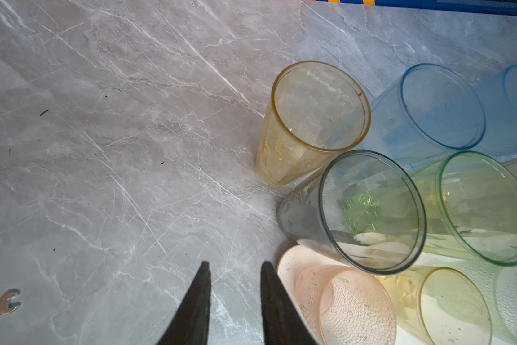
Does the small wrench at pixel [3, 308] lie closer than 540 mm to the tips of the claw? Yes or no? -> yes
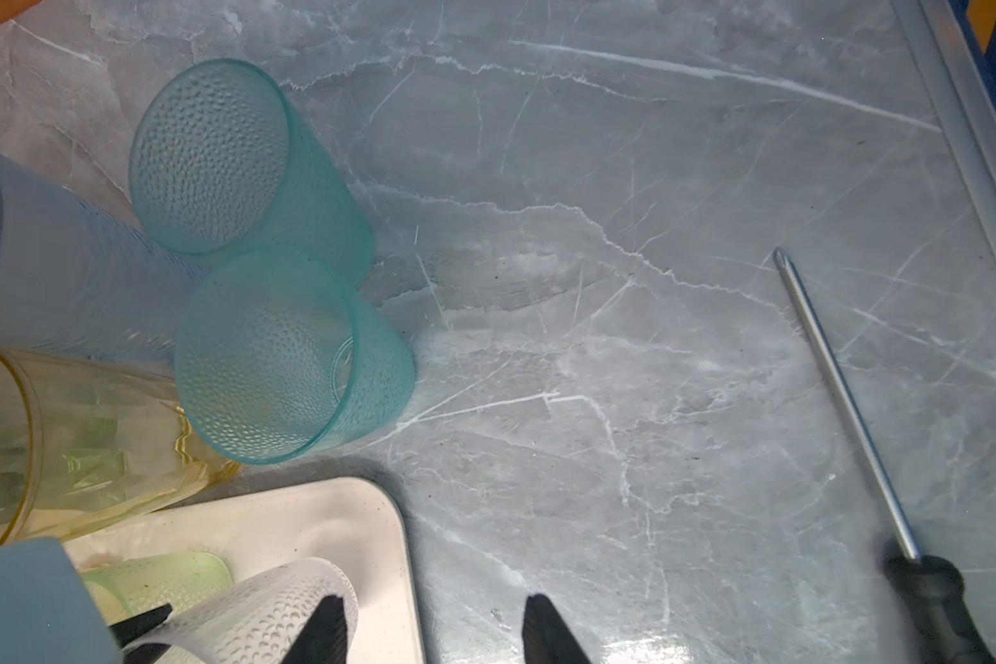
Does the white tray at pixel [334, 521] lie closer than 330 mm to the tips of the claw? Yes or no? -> yes
